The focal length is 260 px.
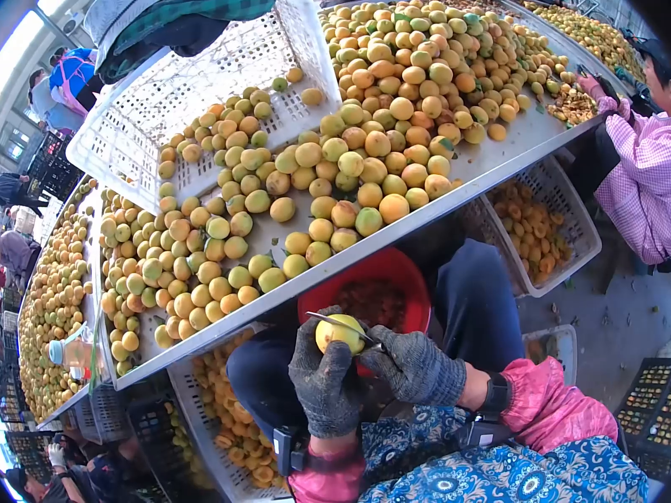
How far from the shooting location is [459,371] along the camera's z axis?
24.0cm

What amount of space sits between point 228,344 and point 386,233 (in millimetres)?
547

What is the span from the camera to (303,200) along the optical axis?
1.694 feet

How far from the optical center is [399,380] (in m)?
0.226

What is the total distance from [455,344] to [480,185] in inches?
10.60

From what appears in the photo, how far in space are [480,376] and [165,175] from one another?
80.4 cm

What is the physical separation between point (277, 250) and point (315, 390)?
311 mm

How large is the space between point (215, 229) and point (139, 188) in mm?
267

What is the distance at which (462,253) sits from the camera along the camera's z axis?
14.23 inches

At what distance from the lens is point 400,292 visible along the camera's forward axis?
749 mm

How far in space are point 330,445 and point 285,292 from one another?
0.236m

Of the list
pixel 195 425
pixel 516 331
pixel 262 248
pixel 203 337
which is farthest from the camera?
pixel 195 425

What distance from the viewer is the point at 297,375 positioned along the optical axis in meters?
0.249

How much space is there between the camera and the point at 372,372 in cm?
23.4

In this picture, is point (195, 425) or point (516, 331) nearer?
point (516, 331)

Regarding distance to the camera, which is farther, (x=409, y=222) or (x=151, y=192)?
(x=151, y=192)

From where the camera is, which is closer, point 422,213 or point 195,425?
point 422,213

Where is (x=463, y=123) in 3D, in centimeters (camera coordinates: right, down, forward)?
(25.8, -26.4, 43.3)

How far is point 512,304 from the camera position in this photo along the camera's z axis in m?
0.311

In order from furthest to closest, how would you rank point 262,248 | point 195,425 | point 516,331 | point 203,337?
point 195,425
point 262,248
point 203,337
point 516,331

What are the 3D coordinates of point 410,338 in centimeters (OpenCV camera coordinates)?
(7.6, 8.7, 24.2)

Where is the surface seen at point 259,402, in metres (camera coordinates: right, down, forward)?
(-0.114, 0.226, 0.328)

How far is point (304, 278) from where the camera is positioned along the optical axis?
0.395 metres
